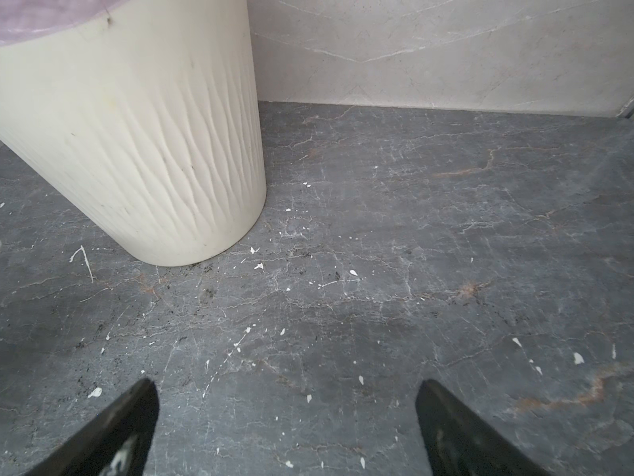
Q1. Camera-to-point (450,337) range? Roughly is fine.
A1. Somewhere near 275mm.

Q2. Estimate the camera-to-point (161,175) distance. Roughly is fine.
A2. Approximately 208mm.

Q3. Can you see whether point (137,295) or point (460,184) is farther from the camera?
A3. Looks like point (460,184).

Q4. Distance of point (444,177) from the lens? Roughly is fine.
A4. It's 400mm away.

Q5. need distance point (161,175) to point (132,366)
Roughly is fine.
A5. approx 185mm

